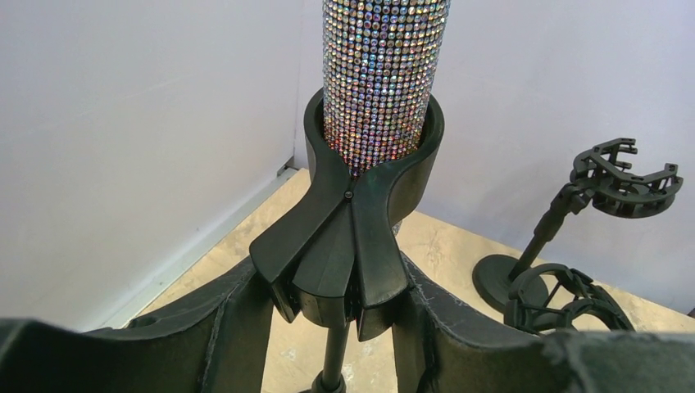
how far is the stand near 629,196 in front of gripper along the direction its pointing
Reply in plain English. Estimated 179 mm.
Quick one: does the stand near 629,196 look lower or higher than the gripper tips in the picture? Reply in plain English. In the picture, the stand near 629,196 appears higher than the gripper tips.
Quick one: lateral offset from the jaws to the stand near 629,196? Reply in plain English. Approximately 315 mm right.
